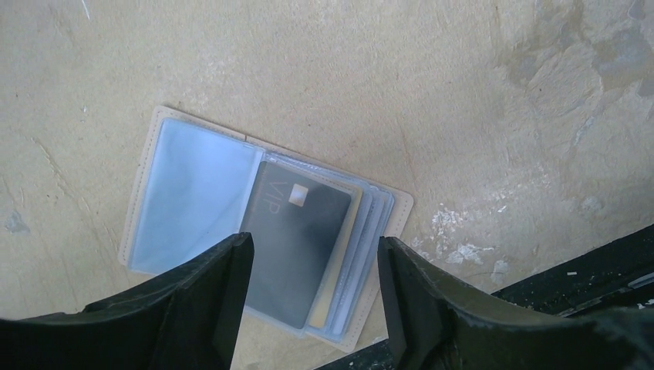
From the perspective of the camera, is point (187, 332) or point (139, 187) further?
point (139, 187)

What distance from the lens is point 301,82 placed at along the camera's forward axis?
18.3 centimetres

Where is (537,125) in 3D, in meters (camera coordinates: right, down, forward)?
(0.107, -0.033, 0.171)

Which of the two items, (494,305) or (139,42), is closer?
(494,305)

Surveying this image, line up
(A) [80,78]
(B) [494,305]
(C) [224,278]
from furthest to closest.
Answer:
(A) [80,78] → (C) [224,278] → (B) [494,305]

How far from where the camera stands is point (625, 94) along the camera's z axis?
163mm

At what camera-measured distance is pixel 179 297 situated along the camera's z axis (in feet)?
0.256

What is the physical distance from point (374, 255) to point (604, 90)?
0.476ft

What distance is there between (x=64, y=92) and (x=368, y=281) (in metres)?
0.220

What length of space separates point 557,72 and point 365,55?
0.098 meters

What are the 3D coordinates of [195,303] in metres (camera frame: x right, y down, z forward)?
(-0.035, 0.030, 0.085)

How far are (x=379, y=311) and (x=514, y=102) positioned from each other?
0.139 m

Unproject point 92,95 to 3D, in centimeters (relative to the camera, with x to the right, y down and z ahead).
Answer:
(-14.7, -5.7, 20.1)

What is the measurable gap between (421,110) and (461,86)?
2.4cm

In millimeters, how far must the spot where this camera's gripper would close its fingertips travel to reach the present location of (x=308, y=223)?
36

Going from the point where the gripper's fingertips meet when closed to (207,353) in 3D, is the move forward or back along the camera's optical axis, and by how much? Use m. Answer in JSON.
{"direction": "back", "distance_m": 0.054}

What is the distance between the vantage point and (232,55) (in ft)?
0.610

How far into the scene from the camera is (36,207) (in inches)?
8.63

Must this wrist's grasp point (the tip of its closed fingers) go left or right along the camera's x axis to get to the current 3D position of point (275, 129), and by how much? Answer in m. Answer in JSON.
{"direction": "left", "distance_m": 0.024}

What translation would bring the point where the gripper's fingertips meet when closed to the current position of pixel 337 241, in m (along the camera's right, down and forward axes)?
(0.011, 0.006, 0.037)

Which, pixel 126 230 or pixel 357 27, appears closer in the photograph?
pixel 357 27

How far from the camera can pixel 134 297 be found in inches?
3.02

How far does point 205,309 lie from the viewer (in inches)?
3.60

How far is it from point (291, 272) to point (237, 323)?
64 millimetres

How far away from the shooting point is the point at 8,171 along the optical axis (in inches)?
8.56

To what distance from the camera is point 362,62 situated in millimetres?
178

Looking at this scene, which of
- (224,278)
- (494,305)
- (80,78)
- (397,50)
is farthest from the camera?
(80,78)
